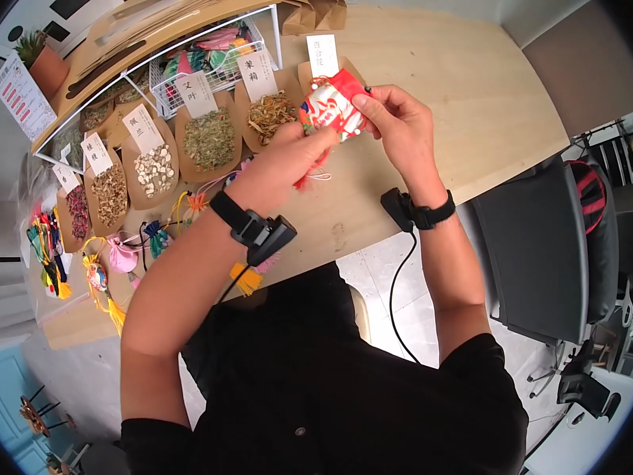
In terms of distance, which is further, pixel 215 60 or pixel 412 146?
pixel 215 60

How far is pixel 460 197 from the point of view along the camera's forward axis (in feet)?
1.43

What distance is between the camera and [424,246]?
0.34 meters

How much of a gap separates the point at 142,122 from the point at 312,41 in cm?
36.5

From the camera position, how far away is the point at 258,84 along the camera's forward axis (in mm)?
371

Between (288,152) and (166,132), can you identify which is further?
(166,132)

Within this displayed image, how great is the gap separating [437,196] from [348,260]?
874mm

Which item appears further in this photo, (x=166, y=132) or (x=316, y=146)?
(x=166, y=132)

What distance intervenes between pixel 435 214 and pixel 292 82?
33.6 cm

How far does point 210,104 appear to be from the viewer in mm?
368

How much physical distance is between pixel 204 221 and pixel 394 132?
9.10 inches

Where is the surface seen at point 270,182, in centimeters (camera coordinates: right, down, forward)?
(-4.7, -5.7, 24.2)

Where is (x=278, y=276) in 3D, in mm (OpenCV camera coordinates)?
(-63, 64, 398)

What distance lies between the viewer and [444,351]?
30.4cm

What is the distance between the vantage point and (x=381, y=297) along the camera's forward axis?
1136mm

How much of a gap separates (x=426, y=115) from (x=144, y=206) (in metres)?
0.47

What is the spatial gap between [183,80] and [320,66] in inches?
10.10

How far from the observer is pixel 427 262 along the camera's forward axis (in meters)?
0.35

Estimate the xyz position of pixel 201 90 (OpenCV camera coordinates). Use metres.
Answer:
(-0.200, -0.257, 0.334)

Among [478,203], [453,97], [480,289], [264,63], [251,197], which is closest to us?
[251,197]

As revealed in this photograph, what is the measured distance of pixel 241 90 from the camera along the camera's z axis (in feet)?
1.20

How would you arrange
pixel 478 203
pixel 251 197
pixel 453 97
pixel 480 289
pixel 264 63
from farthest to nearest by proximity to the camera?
pixel 478 203 > pixel 453 97 > pixel 264 63 > pixel 480 289 > pixel 251 197

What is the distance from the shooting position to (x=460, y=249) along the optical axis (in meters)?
0.30
